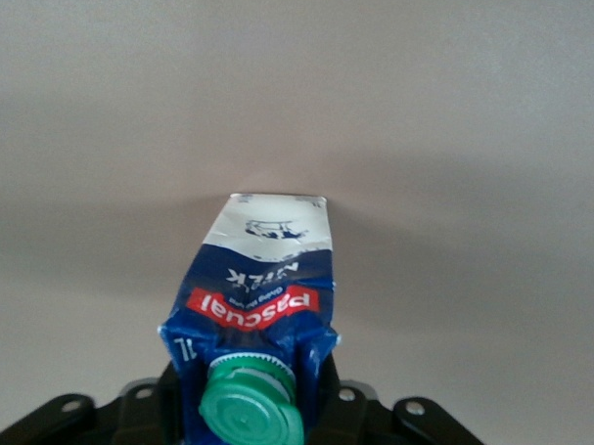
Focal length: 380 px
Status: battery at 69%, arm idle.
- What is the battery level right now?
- The battery is at 69%.
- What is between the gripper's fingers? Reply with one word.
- Carton
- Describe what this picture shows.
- A black gripper is around a blue and white Pascual carton with a green cap, seen upside down against a plain greyish surface.
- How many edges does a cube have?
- A cube has 12 edges.
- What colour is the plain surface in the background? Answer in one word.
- Grey
